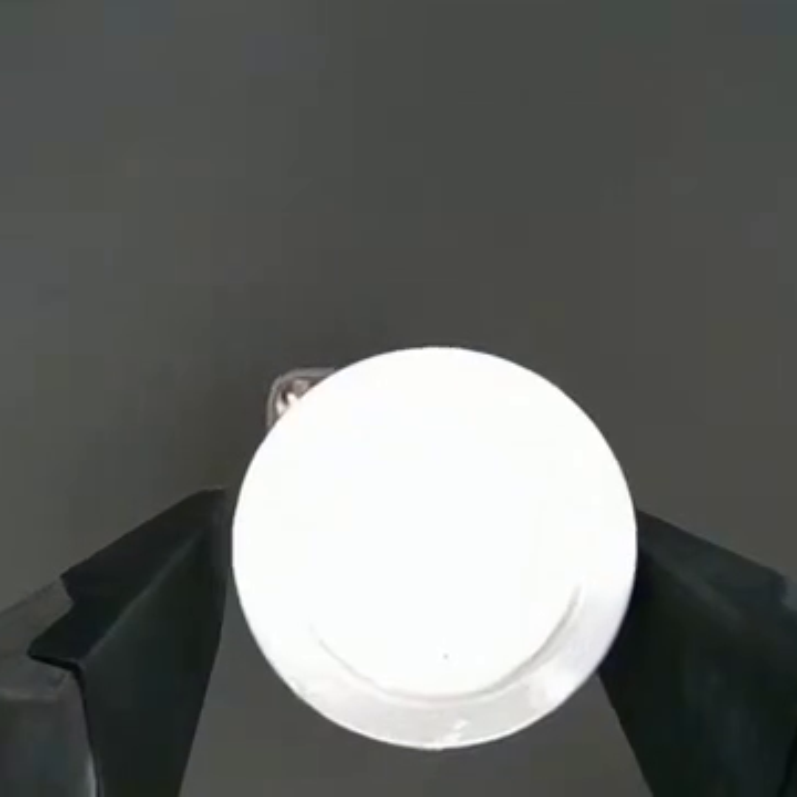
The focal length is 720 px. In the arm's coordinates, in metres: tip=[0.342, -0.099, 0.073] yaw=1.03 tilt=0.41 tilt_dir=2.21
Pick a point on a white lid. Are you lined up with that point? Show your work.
White lid: pixel (437, 521)
Where the gripper would land: (388, 531)
Offset right in the picture ~ -0.002 m
Offset up in the picture ~ 0.005 m
Picture right, in the arm's axes = (cos(yaw), sin(yaw)) = (cos(1.03), sin(1.03)) = (0.515, 0.857)
Picture up, in the arm's axes = (-sin(yaw), cos(yaw)) = (-0.857, 0.515)
Move = offset right * picture right + offset up * picture up = -0.002 * (0.515, 0.857) + 0.005 * (-0.857, 0.515) = (-0.005, 0.001) m
Target = tip + move = (0.342, -0.099) + (-0.005, 0.001) = (0.337, -0.098) m
Distance to move = sqrt((-0.005)**2 + 0.001**2) = 0.005 m
Lined up (within 0.02 m)? 0.005 < 0.02, so yes
